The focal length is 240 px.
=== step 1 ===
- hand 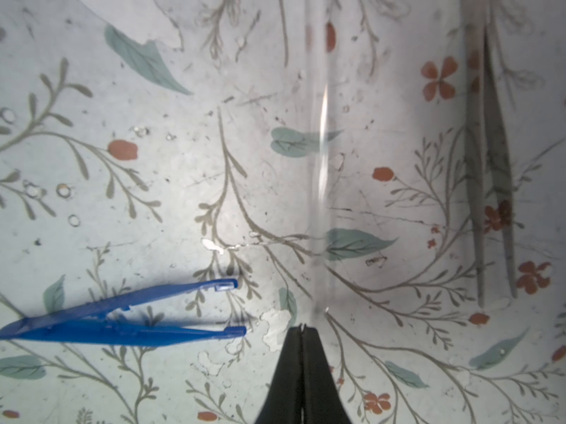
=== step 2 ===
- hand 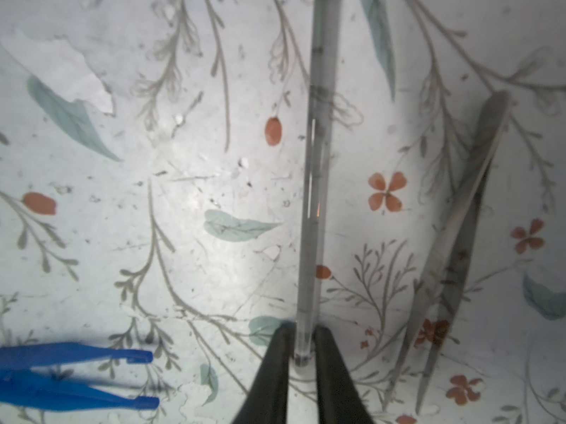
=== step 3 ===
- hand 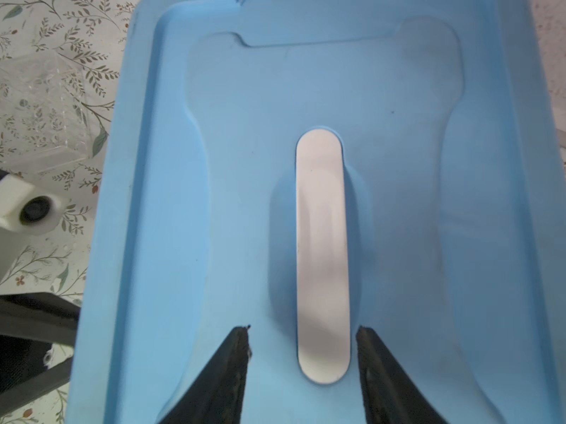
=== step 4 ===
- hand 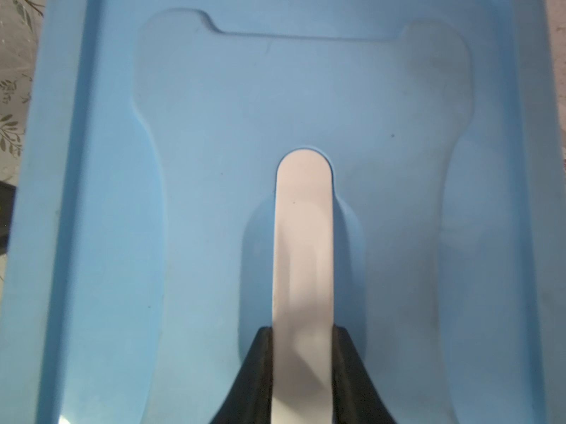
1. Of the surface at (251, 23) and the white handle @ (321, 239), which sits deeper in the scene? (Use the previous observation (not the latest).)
The surface at (251, 23)
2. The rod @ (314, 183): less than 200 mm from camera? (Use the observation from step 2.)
Yes
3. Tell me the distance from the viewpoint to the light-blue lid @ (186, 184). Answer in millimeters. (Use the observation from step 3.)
133 mm
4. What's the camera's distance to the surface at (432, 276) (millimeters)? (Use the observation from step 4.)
113 mm
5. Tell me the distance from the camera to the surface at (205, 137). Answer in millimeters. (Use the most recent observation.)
108 mm
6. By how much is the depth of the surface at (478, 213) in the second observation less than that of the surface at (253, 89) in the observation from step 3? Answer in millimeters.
56 mm
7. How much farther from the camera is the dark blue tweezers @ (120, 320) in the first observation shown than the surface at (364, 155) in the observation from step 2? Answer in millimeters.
44 mm
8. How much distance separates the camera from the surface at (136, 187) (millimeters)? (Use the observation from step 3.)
139 mm
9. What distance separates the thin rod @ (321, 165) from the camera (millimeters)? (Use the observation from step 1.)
91 mm
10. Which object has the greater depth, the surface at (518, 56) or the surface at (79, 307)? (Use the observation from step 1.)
The surface at (79, 307)
